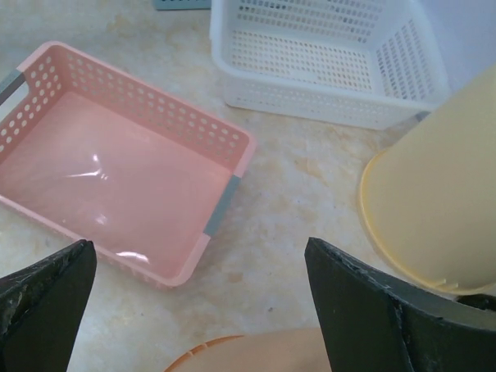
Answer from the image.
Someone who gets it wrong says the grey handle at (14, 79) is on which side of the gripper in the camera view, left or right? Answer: right
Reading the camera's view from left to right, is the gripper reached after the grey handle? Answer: yes
